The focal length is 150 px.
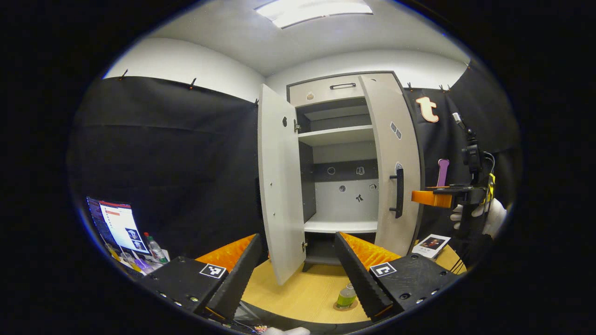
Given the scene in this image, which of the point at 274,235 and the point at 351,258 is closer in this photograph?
the point at 351,258

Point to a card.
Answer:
(431, 244)

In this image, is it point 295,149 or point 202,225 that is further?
point 202,225

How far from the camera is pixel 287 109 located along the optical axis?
0.512m

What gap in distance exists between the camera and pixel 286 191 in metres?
0.458

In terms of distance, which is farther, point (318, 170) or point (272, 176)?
point (318, 170)

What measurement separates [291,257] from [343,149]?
606 mm

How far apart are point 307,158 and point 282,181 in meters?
0.297

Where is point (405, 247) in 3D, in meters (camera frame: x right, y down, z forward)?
(0.378, 0.315, 0.372)

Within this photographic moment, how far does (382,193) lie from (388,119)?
26.4 centimetres

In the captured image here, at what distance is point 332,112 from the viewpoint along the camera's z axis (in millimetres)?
644

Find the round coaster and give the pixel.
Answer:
(352, 306)

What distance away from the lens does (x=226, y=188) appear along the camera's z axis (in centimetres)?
91.1

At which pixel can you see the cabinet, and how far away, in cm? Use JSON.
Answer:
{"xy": [342, 153], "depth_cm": 74.7}

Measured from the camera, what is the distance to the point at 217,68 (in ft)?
3.293

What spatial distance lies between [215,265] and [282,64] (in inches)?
83.13

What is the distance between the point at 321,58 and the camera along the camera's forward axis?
131.9 centimetres

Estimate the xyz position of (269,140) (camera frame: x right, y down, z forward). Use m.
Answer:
(-0.085, -0.091, 0.397)

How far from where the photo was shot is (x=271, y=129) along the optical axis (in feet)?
1.334

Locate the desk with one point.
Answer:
[298,293]

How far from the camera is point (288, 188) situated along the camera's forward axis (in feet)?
1.558
